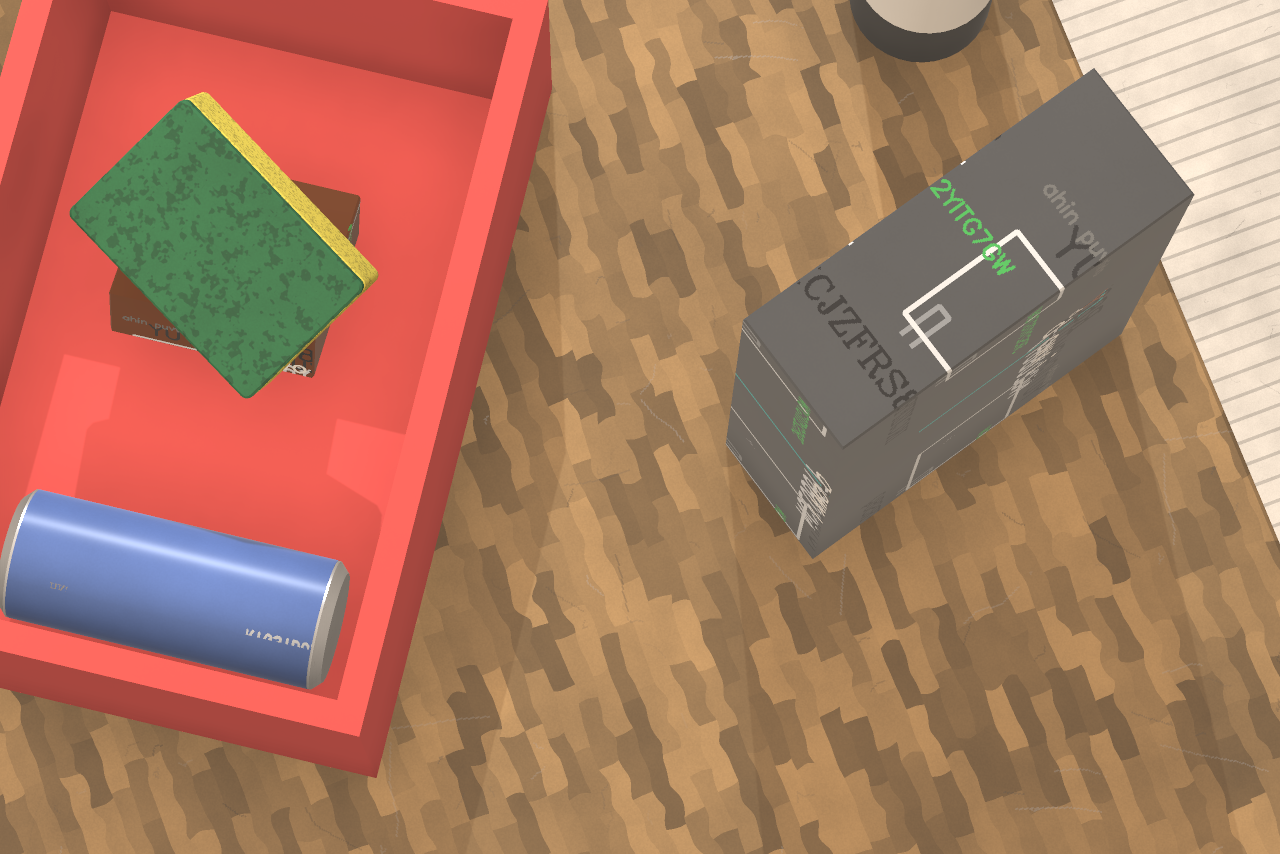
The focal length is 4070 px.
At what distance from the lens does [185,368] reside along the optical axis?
1684mm

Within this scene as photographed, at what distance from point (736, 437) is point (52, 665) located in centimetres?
29.4

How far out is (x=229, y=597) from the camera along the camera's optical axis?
1.609 metres

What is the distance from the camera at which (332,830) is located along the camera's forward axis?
5.401 ft

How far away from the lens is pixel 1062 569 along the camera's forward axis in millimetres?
1672

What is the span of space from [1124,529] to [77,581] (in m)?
0.427

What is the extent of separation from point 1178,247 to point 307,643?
1.108 metres

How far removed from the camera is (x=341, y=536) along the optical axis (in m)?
1.669

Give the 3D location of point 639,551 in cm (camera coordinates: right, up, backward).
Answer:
(0.0, -5.1, -167.2)

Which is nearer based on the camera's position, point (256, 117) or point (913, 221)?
point (913, 221)

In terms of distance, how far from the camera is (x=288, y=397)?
5.516 ft

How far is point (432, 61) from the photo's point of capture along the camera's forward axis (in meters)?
1.677

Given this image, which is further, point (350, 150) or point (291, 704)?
point (350, 150)

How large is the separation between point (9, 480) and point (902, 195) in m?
0.389

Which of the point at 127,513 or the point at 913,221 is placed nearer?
the point at 913,221

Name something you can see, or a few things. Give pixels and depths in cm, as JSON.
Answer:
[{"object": "box", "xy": [951, 312], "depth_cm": 147.2}]

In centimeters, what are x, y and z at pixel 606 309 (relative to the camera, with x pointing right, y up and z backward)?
(-1.4, 4.9, -169.4)

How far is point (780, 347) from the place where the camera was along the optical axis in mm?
1469
